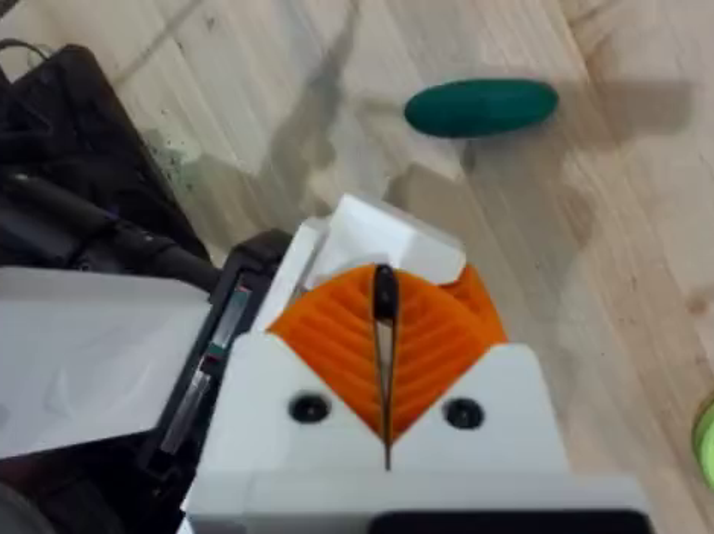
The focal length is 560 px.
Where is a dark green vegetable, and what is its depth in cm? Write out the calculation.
Pixel: (481, 107)
Opposite edges: (404, 110), (556, 106)
Apparent span = √((556 − 404)² + (110 − 106)²) = 152 px
Physical span ≈ 9.2 cm
Depth = focal length × physical span ÷ apparent span = 560 × 9.2 ÷ 152 = 33.9 cm
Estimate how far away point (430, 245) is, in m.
0.215
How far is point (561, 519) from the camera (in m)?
0.089
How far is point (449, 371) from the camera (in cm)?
12.9
